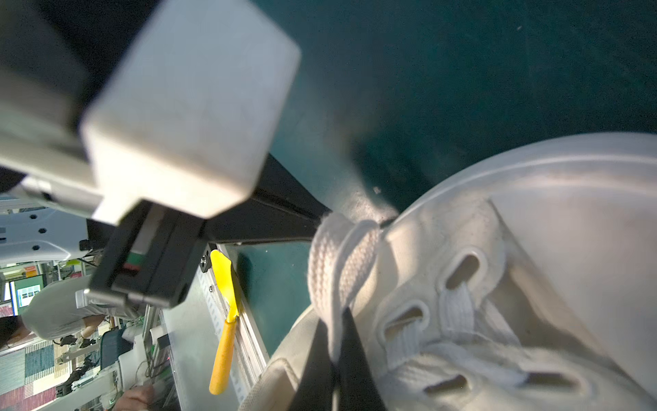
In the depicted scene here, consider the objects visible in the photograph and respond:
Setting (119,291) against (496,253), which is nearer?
(119,291)

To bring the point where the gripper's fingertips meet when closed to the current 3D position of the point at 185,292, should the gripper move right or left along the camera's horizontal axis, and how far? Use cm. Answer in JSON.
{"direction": "left", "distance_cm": 5.4}

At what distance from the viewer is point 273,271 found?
0.268 meters

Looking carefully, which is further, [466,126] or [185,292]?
[466,126]

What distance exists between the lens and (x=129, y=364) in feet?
2.599

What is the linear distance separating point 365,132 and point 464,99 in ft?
0.211

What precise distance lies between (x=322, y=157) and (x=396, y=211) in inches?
3.12

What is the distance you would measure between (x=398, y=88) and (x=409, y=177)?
55 millimetres

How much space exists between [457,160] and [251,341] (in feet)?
1.120

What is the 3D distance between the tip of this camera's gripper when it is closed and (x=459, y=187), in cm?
7.7

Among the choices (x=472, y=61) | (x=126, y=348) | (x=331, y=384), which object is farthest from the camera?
(x=126, y=348)

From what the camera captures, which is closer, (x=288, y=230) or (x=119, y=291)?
(x=119, y=291)

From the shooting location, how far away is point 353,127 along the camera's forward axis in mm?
176

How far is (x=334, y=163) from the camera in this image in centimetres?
19.2

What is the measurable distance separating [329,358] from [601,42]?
0.152m

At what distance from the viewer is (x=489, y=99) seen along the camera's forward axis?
119mm

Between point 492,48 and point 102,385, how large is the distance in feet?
4.023

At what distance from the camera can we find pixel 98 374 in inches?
29.71

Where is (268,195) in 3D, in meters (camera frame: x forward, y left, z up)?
(0.100, 0.027, -0.003)

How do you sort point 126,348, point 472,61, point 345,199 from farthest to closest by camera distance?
point 126,348 → point 345,199 → point 472,61

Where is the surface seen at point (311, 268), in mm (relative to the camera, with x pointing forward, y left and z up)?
(84, 7, -27)

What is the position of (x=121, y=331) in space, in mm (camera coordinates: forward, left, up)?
(1139, 1034, -661)

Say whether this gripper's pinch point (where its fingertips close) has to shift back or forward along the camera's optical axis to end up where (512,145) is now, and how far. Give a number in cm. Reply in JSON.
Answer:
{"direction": "forward", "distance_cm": 2.0}

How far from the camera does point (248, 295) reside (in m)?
0.316

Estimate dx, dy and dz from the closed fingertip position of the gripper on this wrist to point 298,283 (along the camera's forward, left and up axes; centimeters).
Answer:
(14.4, 3.3, -4.1)

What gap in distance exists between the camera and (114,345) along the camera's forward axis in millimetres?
1072

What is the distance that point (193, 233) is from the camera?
84 millimetres
